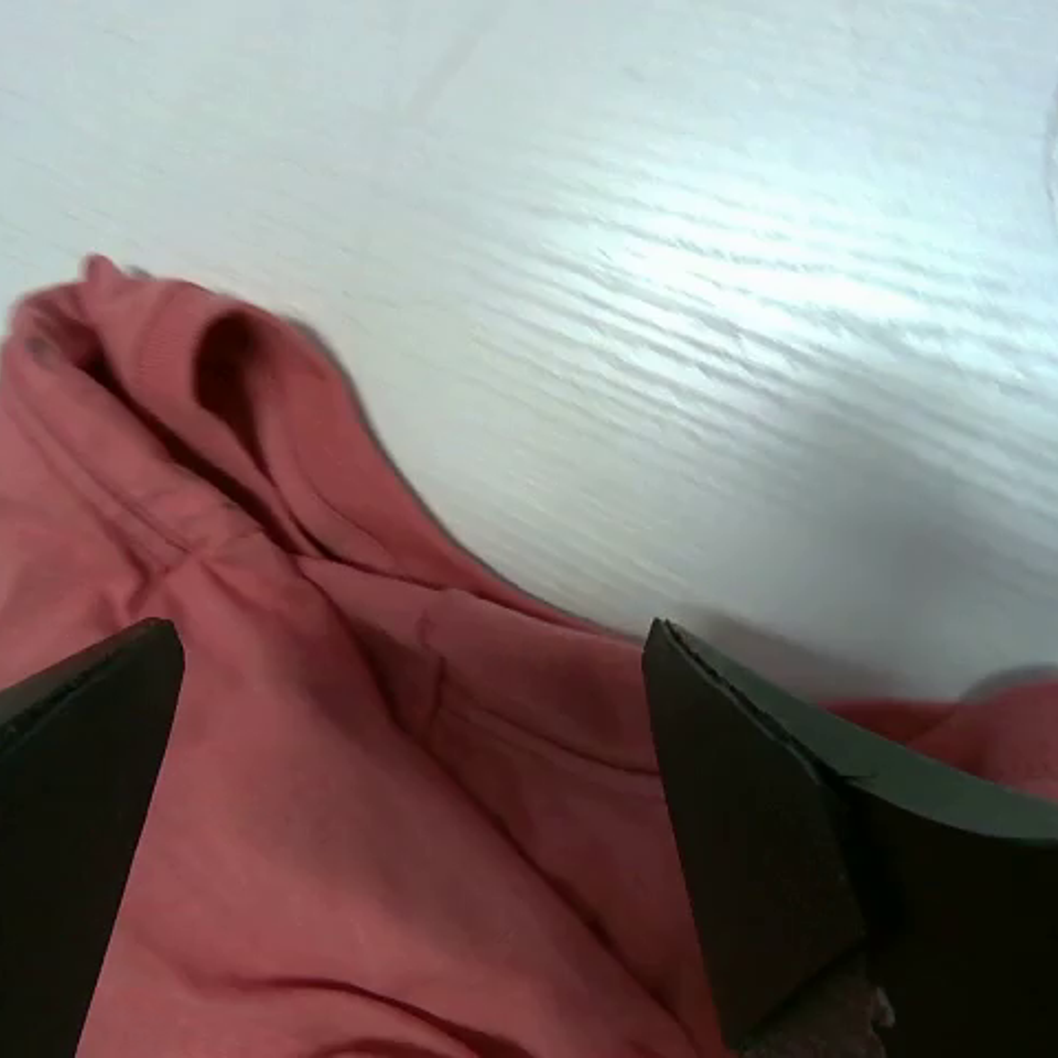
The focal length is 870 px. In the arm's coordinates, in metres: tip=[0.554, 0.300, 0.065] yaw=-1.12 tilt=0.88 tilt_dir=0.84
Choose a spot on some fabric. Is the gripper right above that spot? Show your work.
Fabric: pixel (406, 854)
Spot straight below the gripper: (497, 604)
Gap right in the image ≈ -0.013 m
Gap up in the image ≈ -0.052 m
Image right, in the arm's axes = (cos(yaw), sin(yaw)) = (cos(-1.12), sin(-1.12)) = (0.436, -0.900)
Image up, in the arm's axes = (-sin(yaw), cos(yaw)) = (0.900, 0.436)
Move = gap right × image right + gap up × image up = -0.013 × (0.436, -0.900) + (-0.052) × (0.900, 0.436) = (-0.052, -0.011) m
New position = tip + move = (0.554, 0.300) + (-0.052, -0.011) = (0.502, 0.289) m
Length of the move = √((-0.052)² + (-0.011)²) = 0.053 m
Lined up (within 0.02 m)? 0.053 ≥ 0.02, so no
